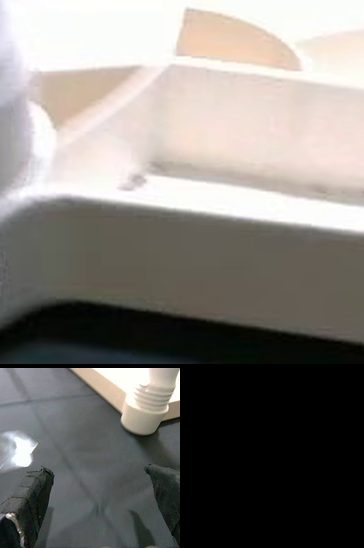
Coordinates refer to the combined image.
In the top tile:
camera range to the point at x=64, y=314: 16.9 cm
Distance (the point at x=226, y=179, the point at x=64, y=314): 5.3 cm
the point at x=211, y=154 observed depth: 18.9 cm
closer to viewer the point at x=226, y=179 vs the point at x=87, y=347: the point at x=87, y=347
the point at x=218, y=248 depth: 14.9 cm
